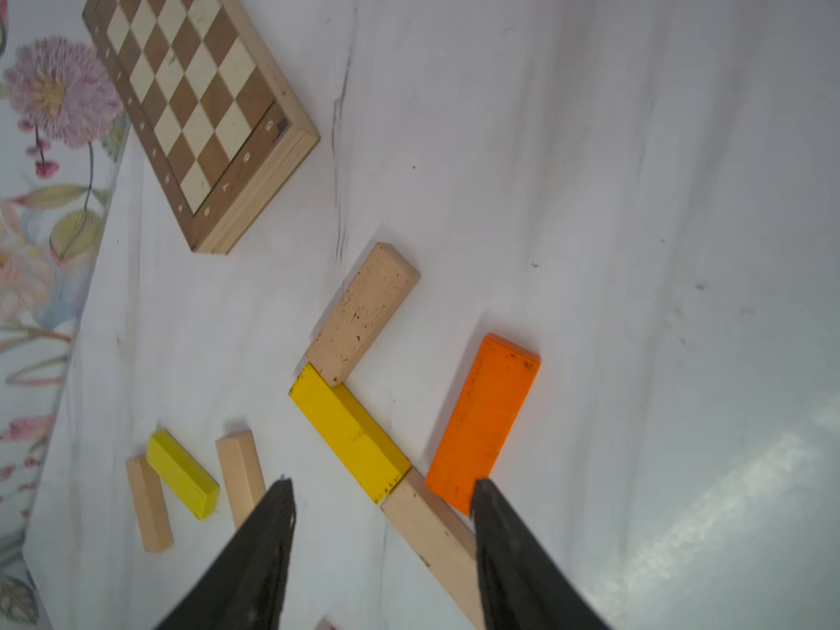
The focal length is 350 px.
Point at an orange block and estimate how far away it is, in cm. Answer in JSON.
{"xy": [504, 368], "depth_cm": 17.4}
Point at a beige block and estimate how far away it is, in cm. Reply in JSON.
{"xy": [386, 279], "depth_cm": 19.9}
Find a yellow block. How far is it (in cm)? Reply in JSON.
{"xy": [375, 462], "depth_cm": 21.2}
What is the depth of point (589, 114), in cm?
16.0
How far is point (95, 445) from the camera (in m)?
0.418
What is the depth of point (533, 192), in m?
0.174
